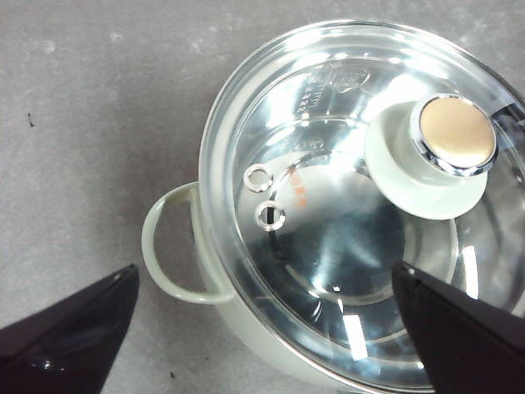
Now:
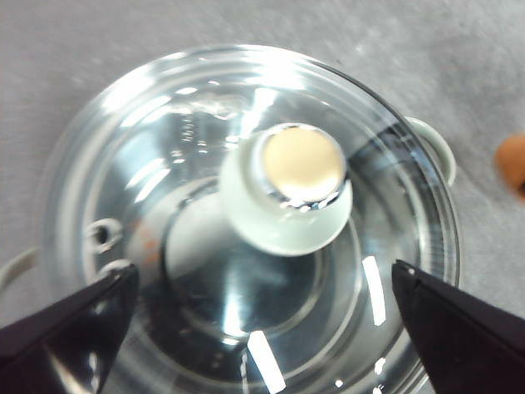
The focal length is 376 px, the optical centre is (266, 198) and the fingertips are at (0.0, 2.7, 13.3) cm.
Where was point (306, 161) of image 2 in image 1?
[461, 130]
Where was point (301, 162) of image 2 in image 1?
[456, 130]
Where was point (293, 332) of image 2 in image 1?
[372, 307]
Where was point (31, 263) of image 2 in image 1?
[184, 195]
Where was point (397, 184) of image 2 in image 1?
[511, 172]
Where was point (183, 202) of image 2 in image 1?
[294, 166]
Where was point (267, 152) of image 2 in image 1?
[426, 115]
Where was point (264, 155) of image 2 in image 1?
[423, 118]
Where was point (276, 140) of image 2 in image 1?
[435, 106]
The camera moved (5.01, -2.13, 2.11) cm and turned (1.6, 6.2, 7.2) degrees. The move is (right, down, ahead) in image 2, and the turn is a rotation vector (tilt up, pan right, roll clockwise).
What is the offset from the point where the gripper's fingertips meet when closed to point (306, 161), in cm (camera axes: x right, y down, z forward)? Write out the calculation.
In image 1: (461, 130)
Lens distortion: small
With the camera's turn undone = (461, 130) rotated by (-1.6, -6.2, -7.2) degrees = (402, 124)
Disparity in x = 402 - 306 = 96 px
Pixels from centre = 402 - 266 = 136 px
Depth = (focal length · move right - pixels from centre · move ahead) / disparity = (376 · 5.01 - 136 · 2.11) / 96 = (1883.76 - 286.96) / 96 = 1596.8 / 96 = 16.6 cm
Right of the camera = (x - centre x) · depth / focal length = (306 - 266) · 16.6 / 376 = 1.8 cm
Down from the camera = (y - centre y) · depth / focal length = (161 - 198) · 16.6 / 376 = -1.6 cm
Offset = (right, down, depth) - fingertips = (1.8, -1.6, 16.6) - (0.0, 2.7, 13.3) = (1.8, -4.3, 3.3) cm
Between the fingers? no
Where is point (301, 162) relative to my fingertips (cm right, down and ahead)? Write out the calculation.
In image 1: (456, 130)
Lens distortion: small
With the camera's turn undone = (456, 130) rotated by (-1.6, -6.2, -7.2) degrees = (398, 124)
Disparity in x = 398 - 301 = 97 px
Pixels from centre = 398 - 266 = 132 px
Depth = (focal length · move right - pixels from centre · move ahead) / disparity = (376 · 5.01 - 132 · 2.11) / 97 = (1883.76 - 278.52) / 97 = 1605.24 / 97 = 16.5 cm
Right of the camera = (x - centre x) · depth / focal length = (301 - 266) · 16.5 / 376 = 1.5 cm
Down from the camera = (y - centre y) · depth / focal length = (162 - 198) · 16.5 / 376 = -1.6 cm
Offset = (right, down, depth) - fingertips = (1.5, -1.6, 16.5) - (0.0, 2.7, 13.3) = (1.5, -4.3, 3.2) cm
Between the fingers? no
